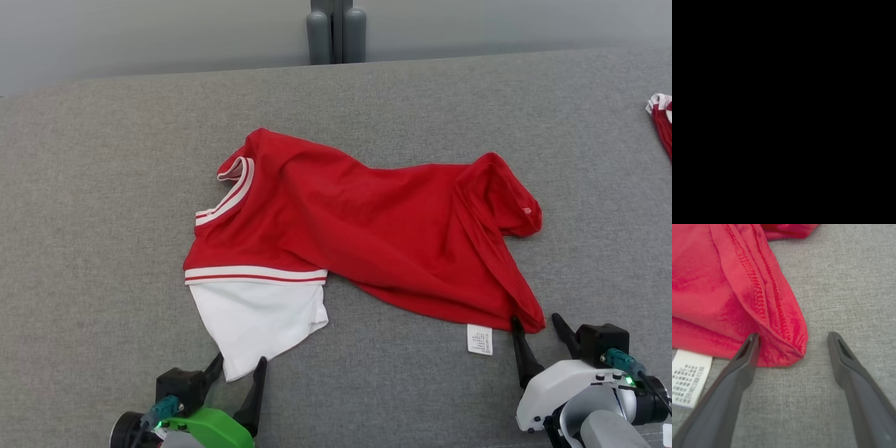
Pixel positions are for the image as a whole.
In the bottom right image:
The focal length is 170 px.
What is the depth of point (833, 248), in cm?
13.8
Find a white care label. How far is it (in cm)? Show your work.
Pixel: (682, 377)
Edge pixels: (672, 403), (691, 352)
Apparent size = √((691 - 672)² + (403 - 352)²) = 54 px
Real size ≈ 3.0 cm
Distance from the camera = focal length · real size / apparent size = 170 · 3.0 / 54 = 9.4 cm
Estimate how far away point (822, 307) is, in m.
0.110
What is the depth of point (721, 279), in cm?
11.7
